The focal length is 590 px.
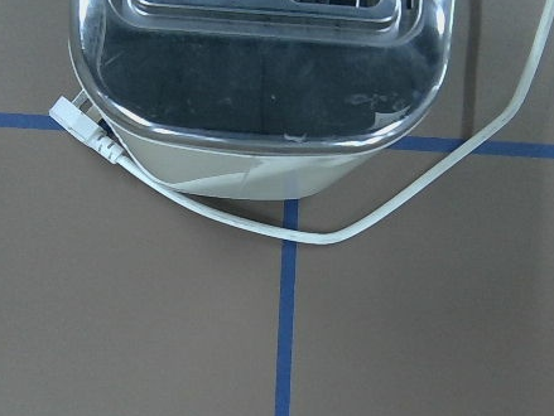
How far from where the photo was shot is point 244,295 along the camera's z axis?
399mm

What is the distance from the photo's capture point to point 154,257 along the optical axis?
395 millimetres

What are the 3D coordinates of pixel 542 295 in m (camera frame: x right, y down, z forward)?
(0.184, 0.061, 0.422)

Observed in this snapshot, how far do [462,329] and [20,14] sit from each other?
14.87 inches

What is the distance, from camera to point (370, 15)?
23.5 cm

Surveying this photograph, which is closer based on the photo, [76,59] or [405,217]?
[76,59]

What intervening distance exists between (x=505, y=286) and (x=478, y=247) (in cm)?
3.3

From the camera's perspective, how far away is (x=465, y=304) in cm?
41.5

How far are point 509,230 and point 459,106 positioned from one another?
0.094 m

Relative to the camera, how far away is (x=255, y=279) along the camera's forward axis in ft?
1.316

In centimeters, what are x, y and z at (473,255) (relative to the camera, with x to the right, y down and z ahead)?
(13.7, 3.3, 42.0)

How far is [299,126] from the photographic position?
22.8cm

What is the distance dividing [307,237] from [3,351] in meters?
0.219

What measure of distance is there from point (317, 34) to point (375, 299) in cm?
22.7

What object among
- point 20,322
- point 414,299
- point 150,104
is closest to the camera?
point 150,104

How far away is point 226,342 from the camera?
1.294 ft

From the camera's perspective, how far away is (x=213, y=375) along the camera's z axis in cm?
39.1

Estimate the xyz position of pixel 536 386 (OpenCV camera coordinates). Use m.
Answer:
(0.179, 0.124, 0.415)

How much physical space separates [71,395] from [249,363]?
0.399ft

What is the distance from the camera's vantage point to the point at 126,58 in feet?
0.730

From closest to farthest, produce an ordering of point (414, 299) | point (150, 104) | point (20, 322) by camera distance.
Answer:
point (150, 104)
point (20, 322)
point (414, 299)

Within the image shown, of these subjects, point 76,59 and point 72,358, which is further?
point 72,358

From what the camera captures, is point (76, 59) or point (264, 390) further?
point (264, 390)
